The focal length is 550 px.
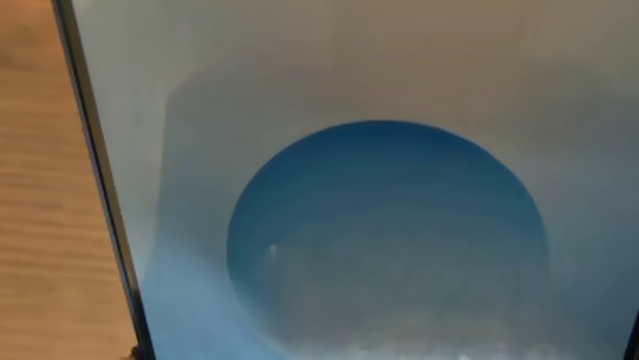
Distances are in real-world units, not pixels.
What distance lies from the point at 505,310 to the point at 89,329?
0.124m

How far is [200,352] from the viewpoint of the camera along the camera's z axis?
0.282 ft

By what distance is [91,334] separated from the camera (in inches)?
6.24

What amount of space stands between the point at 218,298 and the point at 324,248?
0.018 m

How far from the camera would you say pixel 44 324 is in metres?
0.159

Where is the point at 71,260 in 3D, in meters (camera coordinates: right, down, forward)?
(-0.065, 0.021, 0.151)

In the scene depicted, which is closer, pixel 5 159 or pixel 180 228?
pixel 180 228

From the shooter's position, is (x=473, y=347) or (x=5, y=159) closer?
(x=473, y=347)

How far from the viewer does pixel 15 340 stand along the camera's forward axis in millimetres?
162

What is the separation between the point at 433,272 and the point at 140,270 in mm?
43

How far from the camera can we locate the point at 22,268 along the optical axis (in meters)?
0.154

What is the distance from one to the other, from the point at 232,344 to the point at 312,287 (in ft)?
0.055

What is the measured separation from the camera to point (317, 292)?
0.078 metres

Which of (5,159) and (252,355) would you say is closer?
(252,355)

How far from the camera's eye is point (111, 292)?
0.504 ft

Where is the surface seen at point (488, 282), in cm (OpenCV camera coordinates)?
(2.4, 1.5, 7.5)

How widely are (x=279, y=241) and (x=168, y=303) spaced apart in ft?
0.070

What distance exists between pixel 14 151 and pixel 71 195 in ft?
0.054

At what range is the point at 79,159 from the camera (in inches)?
5.60

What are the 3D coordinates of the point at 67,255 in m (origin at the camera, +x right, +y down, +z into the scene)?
(-0.065, 0.020, 0.151)

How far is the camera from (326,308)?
0.079m
